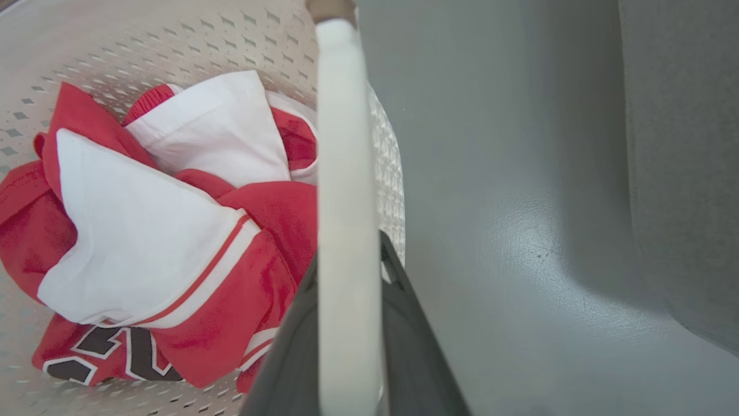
I need to know which of the point at (16, 45) and the point at (125, 119) is farther from the camera.

the point at (125, 119)

How far off is the point at (176, 303) from the point at (130, 335) (cm)?

approximately 5.6 cm

How far is the point at (125, 119) to the point at (231, 327) (cm)?

approximately 14.4 cm

What's the z-distance of the point at (231, 327) from the camera (cm)?

approximately 19.9 cm

